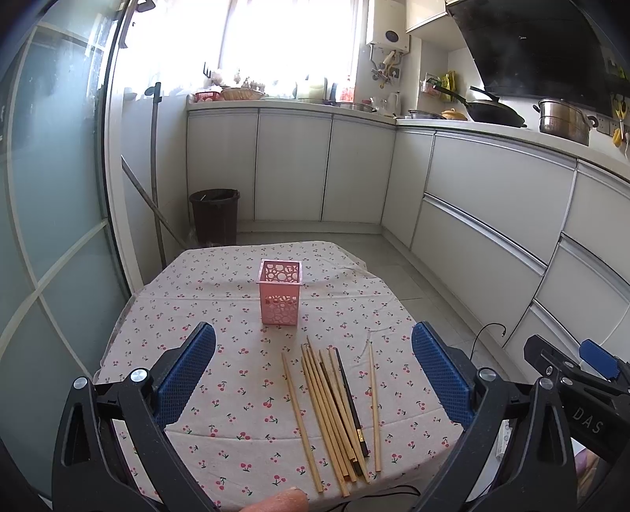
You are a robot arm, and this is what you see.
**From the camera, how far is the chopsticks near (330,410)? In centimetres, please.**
29.3

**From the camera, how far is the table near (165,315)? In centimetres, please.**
41.9

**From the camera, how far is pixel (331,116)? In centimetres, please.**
118.6

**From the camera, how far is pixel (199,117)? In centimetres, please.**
104.5

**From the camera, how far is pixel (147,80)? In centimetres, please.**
52.0

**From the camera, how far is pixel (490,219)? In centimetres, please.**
69.1

